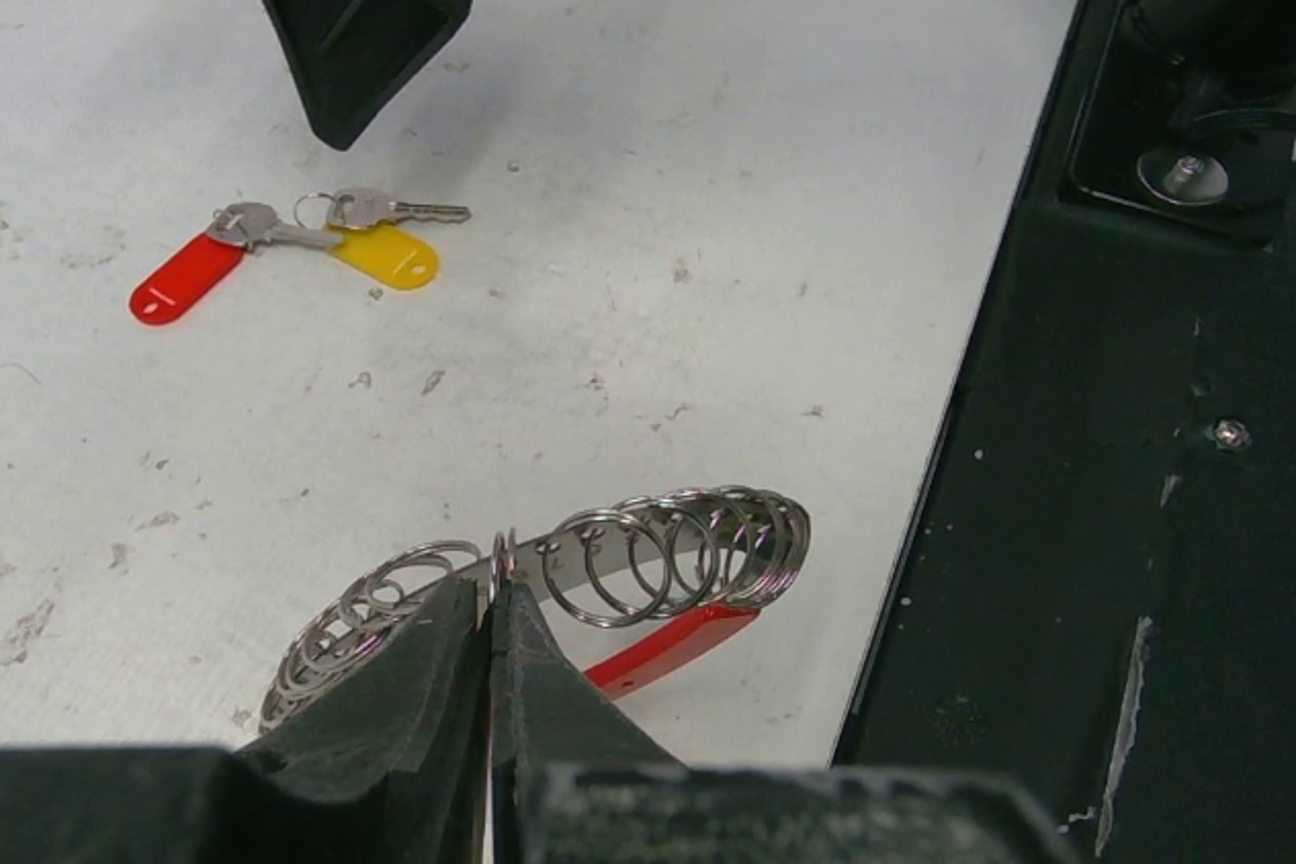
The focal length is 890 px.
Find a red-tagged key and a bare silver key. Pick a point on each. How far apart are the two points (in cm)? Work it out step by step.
Red-tagged key: at (207, 258), depth: about 32.7 cm
Bare silver key: at (363, 207), depth: about 33.4 cm
Offset across the image: about 6.0 cm
Depth offset = 33.4 - 32.7 = 0.7 cm
Straight-line distance = sqrt(offset across the image^2 + depth offset^2) = sqrt(6.0^2 + 0.7^2) = 6.0 cm
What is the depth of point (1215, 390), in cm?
28.1
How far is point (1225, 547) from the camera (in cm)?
25.7
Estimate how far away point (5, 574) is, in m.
0.27
